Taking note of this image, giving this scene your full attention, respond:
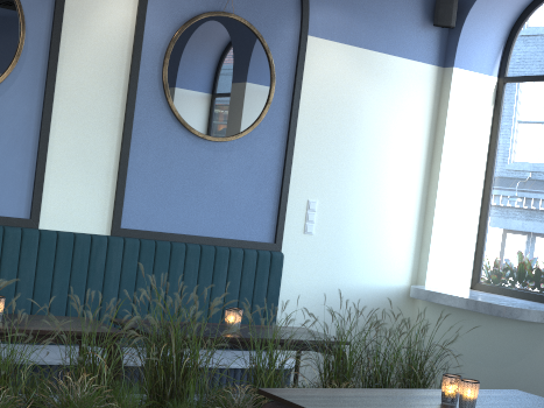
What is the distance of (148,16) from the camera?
661 centimetres

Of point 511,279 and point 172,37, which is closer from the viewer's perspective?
point 172,37

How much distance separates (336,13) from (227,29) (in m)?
0.91

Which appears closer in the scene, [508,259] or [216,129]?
[216,129]

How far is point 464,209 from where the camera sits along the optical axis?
26.4ft

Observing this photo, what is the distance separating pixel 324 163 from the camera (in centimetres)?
743

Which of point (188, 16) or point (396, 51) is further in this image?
point (396, 51)

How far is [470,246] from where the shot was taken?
26.6ft

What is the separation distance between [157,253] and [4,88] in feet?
4.64

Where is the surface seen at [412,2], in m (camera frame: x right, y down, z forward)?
(1.06, -1.50, 7.77)

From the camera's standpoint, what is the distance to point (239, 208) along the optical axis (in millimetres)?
7070

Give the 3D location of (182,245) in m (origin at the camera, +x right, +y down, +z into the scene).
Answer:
(-0.59, 0.27, 6.77)

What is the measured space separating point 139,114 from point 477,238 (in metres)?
3.02

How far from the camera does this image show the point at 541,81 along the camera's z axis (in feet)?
25.5

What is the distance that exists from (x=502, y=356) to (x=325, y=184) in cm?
173

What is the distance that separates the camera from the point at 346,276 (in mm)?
7609

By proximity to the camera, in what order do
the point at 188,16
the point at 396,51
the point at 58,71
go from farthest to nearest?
1. the point at 396,51
2. the point at 188,16
3. the point at 58,71

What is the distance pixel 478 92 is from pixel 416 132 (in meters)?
0.62

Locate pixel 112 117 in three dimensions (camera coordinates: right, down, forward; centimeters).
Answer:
(-100, -54, 653)

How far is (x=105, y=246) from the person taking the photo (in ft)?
21.2

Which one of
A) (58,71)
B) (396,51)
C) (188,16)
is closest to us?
(58,71)

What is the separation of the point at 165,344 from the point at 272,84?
3.02 meters

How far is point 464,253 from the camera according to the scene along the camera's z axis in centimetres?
809
